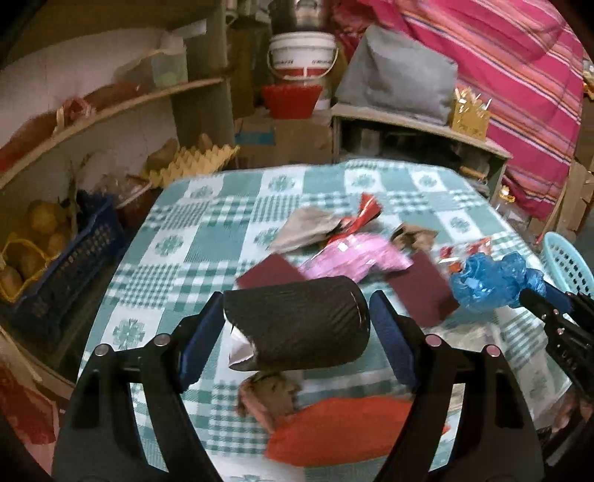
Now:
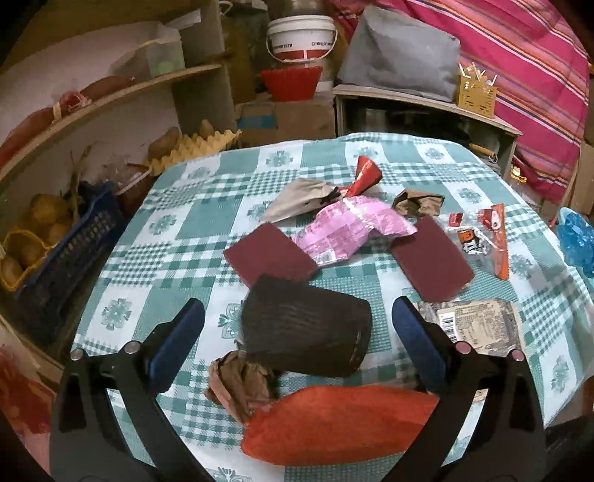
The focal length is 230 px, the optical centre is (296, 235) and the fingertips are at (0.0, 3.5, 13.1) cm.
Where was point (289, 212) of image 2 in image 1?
[297, 243]
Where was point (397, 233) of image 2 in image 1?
[395, 266]
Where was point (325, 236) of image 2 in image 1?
[331, 268]
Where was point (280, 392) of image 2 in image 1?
[299, 405]
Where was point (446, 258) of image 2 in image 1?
[436, 288]
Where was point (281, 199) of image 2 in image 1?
[289, 229]
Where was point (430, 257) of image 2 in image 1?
[422, 287]
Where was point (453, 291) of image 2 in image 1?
[442, 317]
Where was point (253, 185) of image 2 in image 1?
[258, 210]
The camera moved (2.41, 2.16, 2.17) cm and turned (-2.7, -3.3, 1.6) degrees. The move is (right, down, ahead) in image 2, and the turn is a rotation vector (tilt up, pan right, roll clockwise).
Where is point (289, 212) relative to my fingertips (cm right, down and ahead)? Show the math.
Same point in image 1: (297, 243)
Lens distortion: small
Without the rotation = (297, 243) rotated by (2.7, 3.3, -1.6) degrees = (310, 232)
Disparity in x = 310 - 289 = 21 px
Pixels from centre = 310 - 296 = 14 px
Depth = (focal length × move right - pixels from centre × move ahead) / disparity = (230 × 2.41 - 14 × 2.17) / 21 = (554.3 - 30.38) / 21 = 523.92 / 21 = 24.9 cm
Right of the camera = (x - centre x) × depth / focal length = (289 - 296) × 24.9 / 230 = -0.8 cm
Down from the camera = (y - centre y) × depth / focal length = (212 - 235) × 24.9 / 230 = -2.5 cm
Offset = (right, down, depth) - fingertips = (-0.8, -2.5, 24.9) - (0.0, 3.5, 13.1) = (-0.8, -6.0, 11.8) cm
If I closed now, would that point be between the fingertips? no
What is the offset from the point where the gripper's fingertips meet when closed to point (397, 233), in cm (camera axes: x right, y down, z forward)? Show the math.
Same point in image 1: (395, 266)
Lens distortion: too large to triangulate
Estimated depth ≈ 19.7 cm
Right of the camera ≈ 9.3 cm
Down from the camera ≈ -0.3 cm
Offset = (right, down, depth) - fingertips = (9.3, -0.3, 19.7) - (0.0, 3.5, 13.1) = (9.3, -3.8, 6.6) cm
If I closed now, would that point be between the fingertips? no
